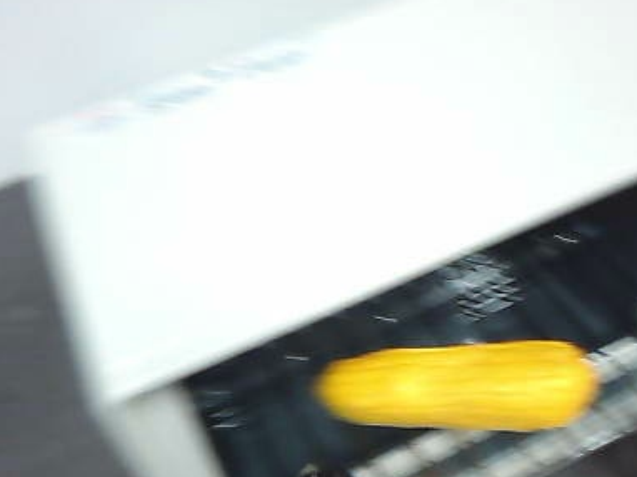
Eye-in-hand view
### Longest visible extent of the glossy yellow corn in inches? Round it. Write numbers in words.
five inches

### Could you estimate how far the glossy yellow corn is from the camera in inches? Round it. Write numbers in words.
fourteen inches

### For this image, determine the depth of the oven. Give it in inches. Round it. Write numbers in words.
thirteen inches

